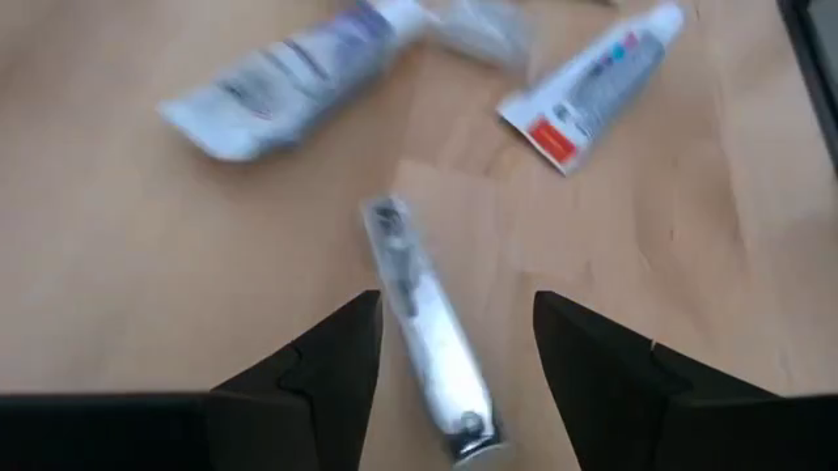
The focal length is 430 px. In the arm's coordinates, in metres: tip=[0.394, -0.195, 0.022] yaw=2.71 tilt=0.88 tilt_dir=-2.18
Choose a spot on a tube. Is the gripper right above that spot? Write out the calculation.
Tube: at (249, 115)
Spot straight below the gripper: (446, 331)
Error right in the image ≈ -0.065 m
Error up in the image ≈ 0.062 m
Image right, in the arm's axes = (cos(yaw), sin(yaw)) = (cos(2.71), sin(2.71)) = (-0.908, 0.418)
Image up, in the arm's axes = (-sin(yaw), cos(yaw)) = (-0.418, -0.908)
Move = error right × image right + error up × image up = -0.065 × (-0.908, 0.418) + 0.062 × (-0.418, -0.908) = (0.033, -0.083) m
Goal = tip + move = (0.394, -0.195) + (0.033, -0.083) = (0.427, -0.278) m
Distance to move = √(0.033² + (-0.083)²) = 0.089 m
Lined up (within 0.02 m)? 0.089 ≥ 0.02, so no
